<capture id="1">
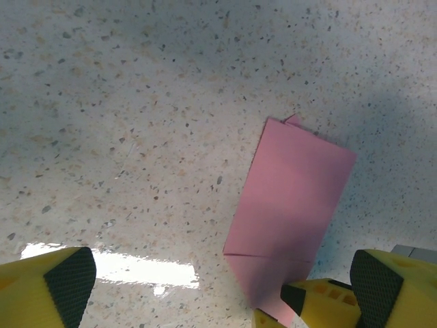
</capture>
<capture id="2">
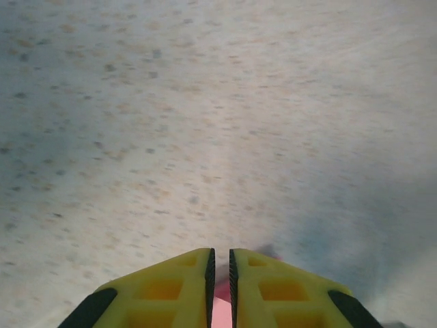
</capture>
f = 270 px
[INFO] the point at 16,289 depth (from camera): 11.0 centimeters
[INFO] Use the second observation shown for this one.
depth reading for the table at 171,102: 14.8 centimeters
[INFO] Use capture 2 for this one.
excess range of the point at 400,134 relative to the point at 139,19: 18.2 centimeters
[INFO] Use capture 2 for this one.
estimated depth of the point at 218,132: 16.7 centimeters
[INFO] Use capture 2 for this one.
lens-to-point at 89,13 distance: 12.3 centimeters
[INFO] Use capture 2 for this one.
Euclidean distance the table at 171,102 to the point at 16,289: 11.1 centimeters
